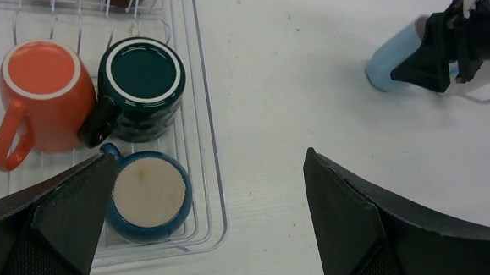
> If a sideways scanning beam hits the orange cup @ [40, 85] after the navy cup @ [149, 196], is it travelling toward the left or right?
left
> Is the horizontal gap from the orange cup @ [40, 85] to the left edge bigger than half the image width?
no
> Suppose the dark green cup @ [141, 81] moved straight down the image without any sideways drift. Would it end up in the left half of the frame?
yes
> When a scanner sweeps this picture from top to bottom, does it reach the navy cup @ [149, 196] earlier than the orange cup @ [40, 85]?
no
